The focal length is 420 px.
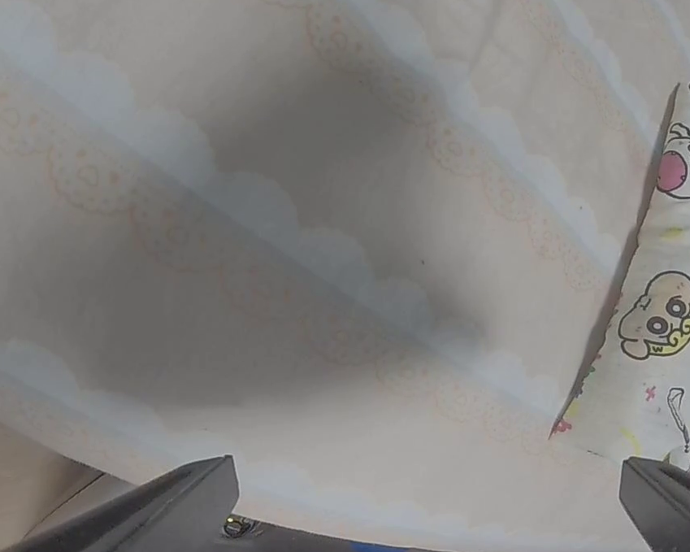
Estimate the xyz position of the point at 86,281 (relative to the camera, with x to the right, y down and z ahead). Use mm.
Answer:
(-71, 2, 110)

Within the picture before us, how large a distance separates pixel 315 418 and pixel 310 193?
7.3cm

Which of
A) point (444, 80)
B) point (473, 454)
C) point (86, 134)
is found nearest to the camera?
point (86, 134)

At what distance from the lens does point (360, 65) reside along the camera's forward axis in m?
0.12

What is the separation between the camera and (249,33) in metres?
0.11

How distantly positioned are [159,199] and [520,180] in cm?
12.6

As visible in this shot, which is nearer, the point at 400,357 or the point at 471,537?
the point at 400,357

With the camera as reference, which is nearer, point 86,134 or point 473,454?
point 86,134

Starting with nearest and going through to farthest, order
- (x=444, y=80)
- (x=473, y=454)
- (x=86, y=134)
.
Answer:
(x=86, y=134) → (x=444, y=80) → (x=473, y=454)

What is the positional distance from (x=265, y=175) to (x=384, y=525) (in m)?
0.14

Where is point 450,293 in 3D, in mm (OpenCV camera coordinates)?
(38, 6, 147)

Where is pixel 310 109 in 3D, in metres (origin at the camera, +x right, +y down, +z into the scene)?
(-0.011, -0.050, 0.122)

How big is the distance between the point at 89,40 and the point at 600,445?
235 mm

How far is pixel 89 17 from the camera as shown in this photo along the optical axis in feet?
0.32

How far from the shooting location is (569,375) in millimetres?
176

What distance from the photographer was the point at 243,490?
13.9 cm

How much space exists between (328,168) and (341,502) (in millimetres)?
121

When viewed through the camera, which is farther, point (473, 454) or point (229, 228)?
point (473, 454)

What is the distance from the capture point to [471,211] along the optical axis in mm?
146

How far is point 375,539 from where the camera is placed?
0.541ft

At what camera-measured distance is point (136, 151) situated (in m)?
0.11

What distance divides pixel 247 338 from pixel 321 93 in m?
0.08

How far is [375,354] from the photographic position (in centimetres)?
14.1
